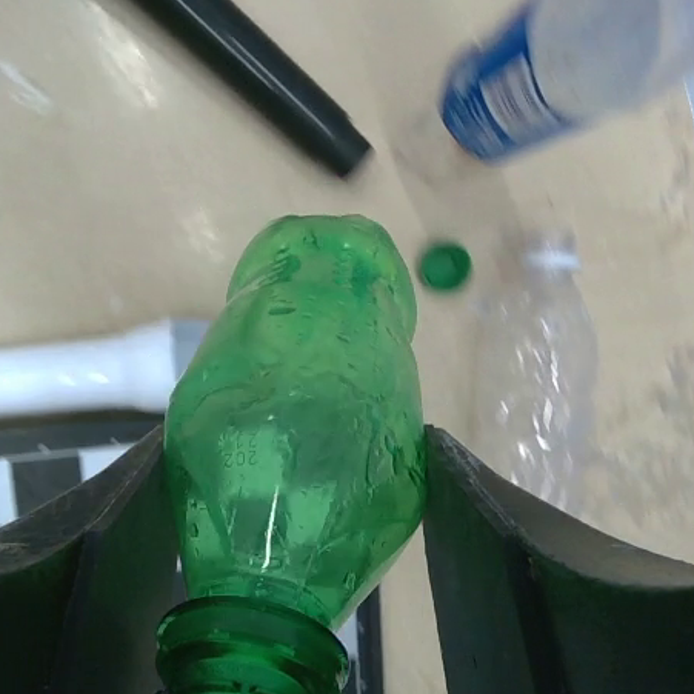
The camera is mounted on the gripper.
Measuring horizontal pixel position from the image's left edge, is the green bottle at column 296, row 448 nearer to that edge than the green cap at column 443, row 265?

yes

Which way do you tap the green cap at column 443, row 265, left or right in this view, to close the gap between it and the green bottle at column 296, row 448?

left

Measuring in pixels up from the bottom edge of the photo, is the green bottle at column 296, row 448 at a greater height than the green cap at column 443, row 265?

no

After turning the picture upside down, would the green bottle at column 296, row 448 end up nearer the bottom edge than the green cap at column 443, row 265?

no

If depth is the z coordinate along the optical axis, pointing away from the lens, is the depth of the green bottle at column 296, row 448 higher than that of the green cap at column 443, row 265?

no

